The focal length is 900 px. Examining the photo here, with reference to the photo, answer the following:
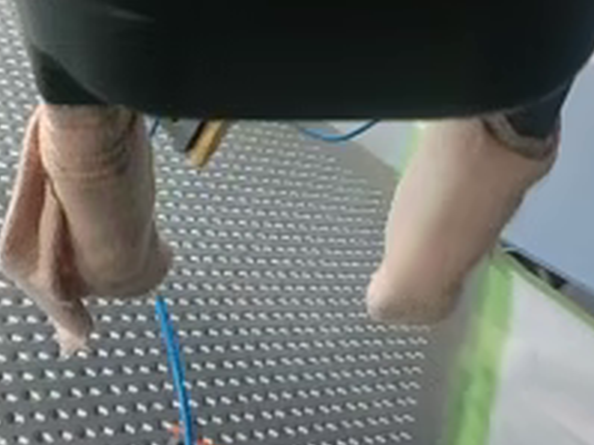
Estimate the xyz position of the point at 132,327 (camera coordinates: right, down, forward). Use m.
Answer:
(-0.114, 0.073, 0.627)

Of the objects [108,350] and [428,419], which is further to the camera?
[428,419]

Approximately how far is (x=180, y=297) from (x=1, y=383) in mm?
172

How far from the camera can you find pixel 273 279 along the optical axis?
75.2 cm

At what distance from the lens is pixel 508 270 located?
99.4cm

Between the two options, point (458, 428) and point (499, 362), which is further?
point (499, 362)

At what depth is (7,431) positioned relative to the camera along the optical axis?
51.4 cm

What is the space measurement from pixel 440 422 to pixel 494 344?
0.153 meters

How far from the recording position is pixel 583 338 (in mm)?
980

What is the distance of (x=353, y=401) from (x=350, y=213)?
240mm

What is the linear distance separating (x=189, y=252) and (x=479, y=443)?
0.924ft

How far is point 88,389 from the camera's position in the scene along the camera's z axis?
1.869ft

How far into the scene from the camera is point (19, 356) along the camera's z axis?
0.557 m

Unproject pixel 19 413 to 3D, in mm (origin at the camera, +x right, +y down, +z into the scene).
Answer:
(-164, 113, 528)

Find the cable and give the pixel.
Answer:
(186, 431)

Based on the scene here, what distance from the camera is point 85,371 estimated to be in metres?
0.577

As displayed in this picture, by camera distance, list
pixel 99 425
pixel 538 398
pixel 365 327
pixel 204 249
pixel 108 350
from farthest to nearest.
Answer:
pixel 538 398 → pixel 365 327 → pixel 204 249 → pixel 108 350 → pixel 99 425

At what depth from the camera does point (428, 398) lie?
2.489 ft
